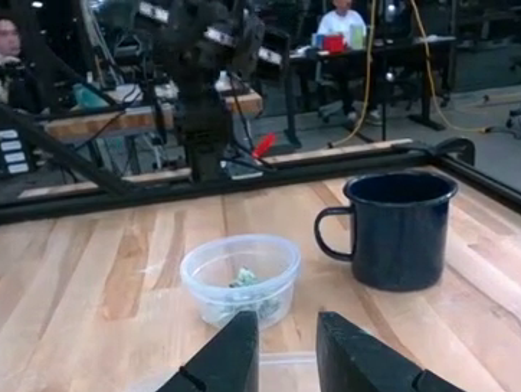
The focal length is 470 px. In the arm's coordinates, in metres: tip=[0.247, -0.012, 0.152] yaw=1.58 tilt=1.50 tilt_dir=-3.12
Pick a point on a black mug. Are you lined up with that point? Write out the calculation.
Black mug: at (380, 242)
Where the gripper would land, going straight down: below the picture
Error right in the picture ≈ 0.088 m
Error up in the picture ≈ 0.298 m
Picture right, in the arm's axes = (cos(yaw), sin(yaw)) = (cos(1.58), sin(1.58)) = (-0.009, 1.000)
Picture up, in the arm's axes = (-sin(yaw), cos(yaw)) = (-1.000, -0.009)
Move = error right × picture right + error up × picture up = 0.088 × (-0.009, 1.000) + 0.298 × (-1.000, -0.009) = (-0.299, 0.085) m
Target = tip + move = (0.247, -0.012) + (-0.299, 0.085) = (-0.052, 0.073) m
Length of the move = √((-0.299)² + 0.085²) = 0.311 m
Lined up (within 0.02 m)? 0.311 ≥ 0.02, so no
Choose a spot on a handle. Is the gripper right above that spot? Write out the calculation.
Handle: at (333, 211)
Where the gripper would land, going straight down: below the picture
Error right in the picture ≈ 0.053 m
Error up in the picture ≈ 0.344 m
Picture right, in the arm's axes = (cos(yaw), sin(yaw)) = (cos(1.58), sin(1.58)) = (-0.009, 1.000)
Picture up, in the arm's axes = (-sin(yaw), cos(yaw)) = (-1.000, -0.009)
Move = error right × picture right + error up × picture up = 0.053 × (-0.009, 1.000) + 0.344 × (-1.000, -0.009) = (-0.344, 0.050) m
Target = tip + move = (0.247, -0.012) + (-0.344, 0.050) = (-0.097, 0.038) m
Length of the move = √((-0.344)² + 0.050²) = 0.348 m
Lined up (within 0.02 m)? 0.348 ≥ 0.02, so no
